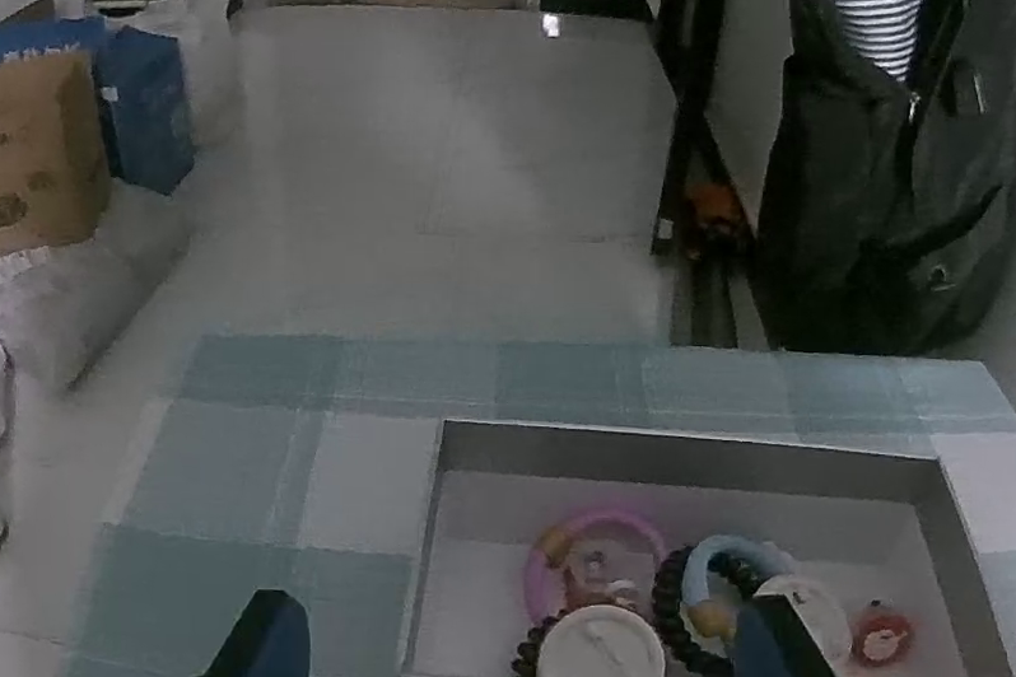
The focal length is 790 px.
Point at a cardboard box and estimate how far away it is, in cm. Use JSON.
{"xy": [5, 159], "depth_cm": 83.5}
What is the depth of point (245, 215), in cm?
125.1
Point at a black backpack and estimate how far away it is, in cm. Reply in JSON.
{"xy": [882, 211], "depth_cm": 52.0}
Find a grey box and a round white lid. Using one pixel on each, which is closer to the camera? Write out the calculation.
Grey box: pixel (868, 522), depth ≈ 27.7 cm
Round white lid: pixel (599, 648), depth ≈ 24.1 cm
Comparison: 24.1 < 27.7
Closer to the camera: round white lid
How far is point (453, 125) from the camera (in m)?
1.56
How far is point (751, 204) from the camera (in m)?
1.14
